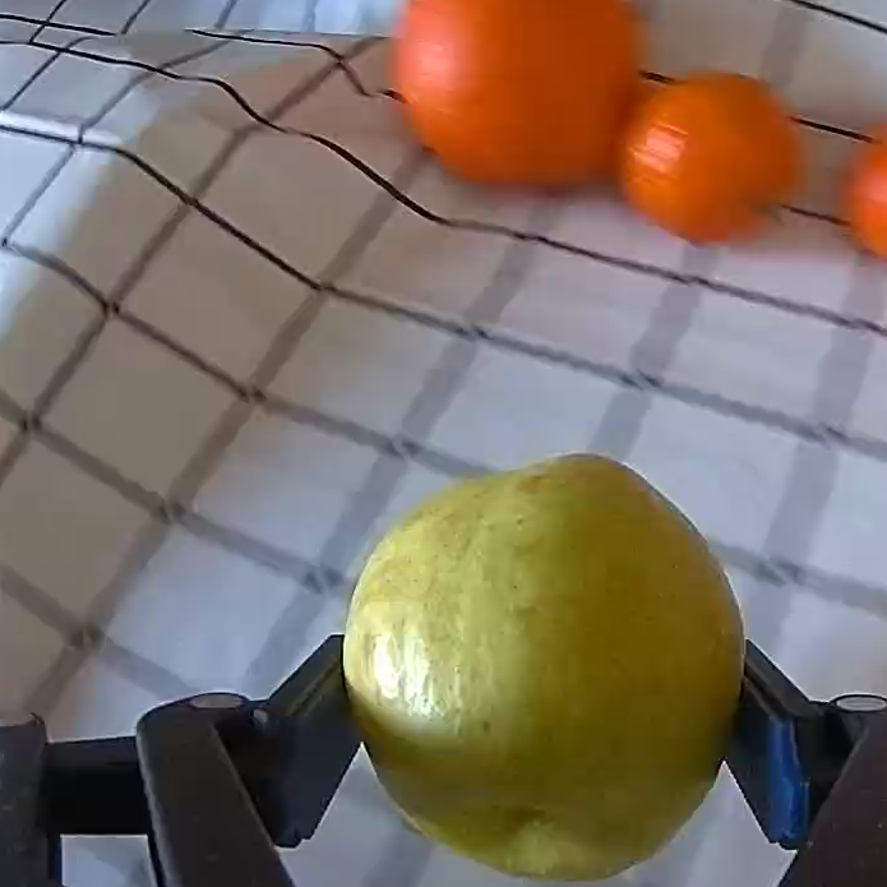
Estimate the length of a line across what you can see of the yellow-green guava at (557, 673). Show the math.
Actual size ≈ 4.9 cm
Endpoints: (357, 721), (743, 630)
Size in the image = sqrt((743 - 357)^2 + (721 - 630)^2) = 397 px
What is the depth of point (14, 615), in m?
0.206
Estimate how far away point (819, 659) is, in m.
0.191
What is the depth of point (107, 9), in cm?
36.6
